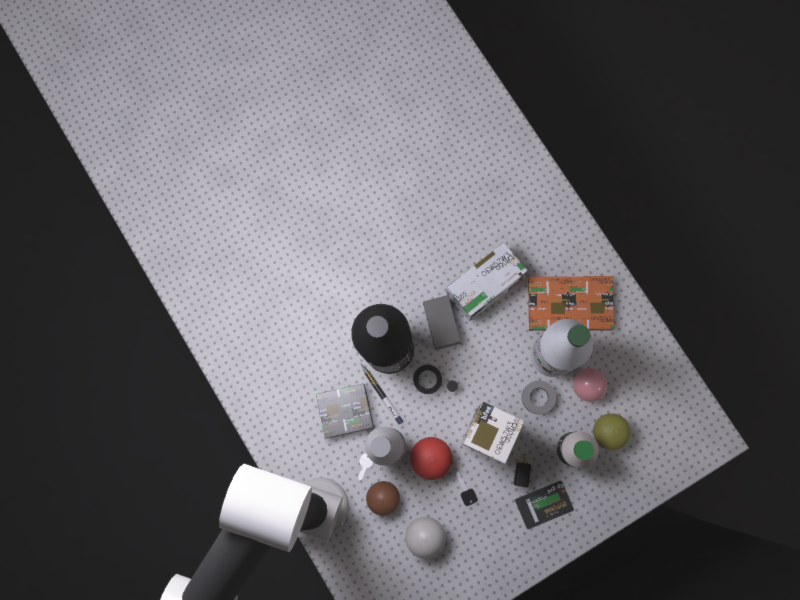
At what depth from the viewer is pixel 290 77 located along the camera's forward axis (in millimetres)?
1664

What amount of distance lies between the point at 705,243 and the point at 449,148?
1.047 metres

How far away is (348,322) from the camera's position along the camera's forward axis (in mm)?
1591

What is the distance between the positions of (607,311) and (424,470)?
16.21 inches

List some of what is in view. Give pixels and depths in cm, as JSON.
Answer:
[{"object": "key", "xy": [467, 493], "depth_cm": 153.6}, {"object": "ball", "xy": [425, 537], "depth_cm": 146.6}]

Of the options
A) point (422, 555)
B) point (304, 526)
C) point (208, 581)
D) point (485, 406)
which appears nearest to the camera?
point (208, 581)

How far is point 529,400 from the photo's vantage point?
5.050 feet

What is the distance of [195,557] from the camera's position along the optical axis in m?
2.322

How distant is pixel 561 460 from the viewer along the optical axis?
1.518 metres

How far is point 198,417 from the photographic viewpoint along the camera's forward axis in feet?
7.793

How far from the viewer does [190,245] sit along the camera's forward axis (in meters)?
1.624

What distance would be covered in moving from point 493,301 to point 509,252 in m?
0.094

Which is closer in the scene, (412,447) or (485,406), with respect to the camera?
(485,406)

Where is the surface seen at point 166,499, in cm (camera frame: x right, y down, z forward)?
(-60.1, 51.3, 234.7)

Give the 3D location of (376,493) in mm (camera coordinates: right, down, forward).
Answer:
(-38, 317, 1493)

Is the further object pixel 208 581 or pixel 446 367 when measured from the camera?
pixel 446 367

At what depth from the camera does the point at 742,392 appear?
232.8 cm

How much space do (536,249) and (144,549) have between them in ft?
4.472
